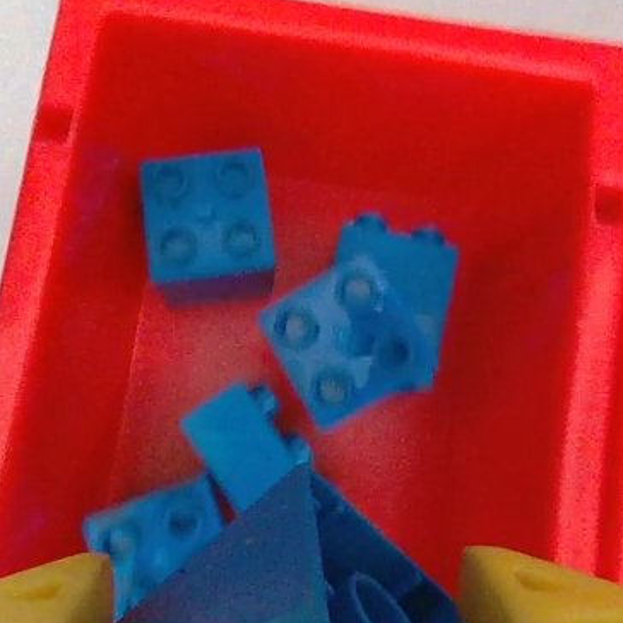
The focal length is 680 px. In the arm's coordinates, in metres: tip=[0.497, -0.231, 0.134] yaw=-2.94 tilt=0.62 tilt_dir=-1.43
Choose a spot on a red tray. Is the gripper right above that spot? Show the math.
Red tray: at (19, 356)
Going straight down, the gripper lands at: (285, 586)
Error right in the image ≈ -0.049 m
Error up in the image ≈ 0.036 m
Image right, in the arm's axes = (cos(yaw), sin(yaw)) = (cos(-2.94), sin(-2.94)) = (-0.980, -0.200)
Image up, in the arm's axes = (-sin(yaw), cos(yaw)) = (0.200, -0.980)
Move = error right × image right + error up × image up = -0.049 × (-0.980, -0.200) + 0.036 × (0.200, -0.980) = (0.055, -0.025) m
Goal = tip + move = (0.497, -0.231) + (0.055, -0.025) = (0.552, -0.256) m
Length of the move = √(0.055² + (-0.025)²) = 0.060 m
Lined up (within 0.02 m)? 0.060 ≥ 0.02, so no
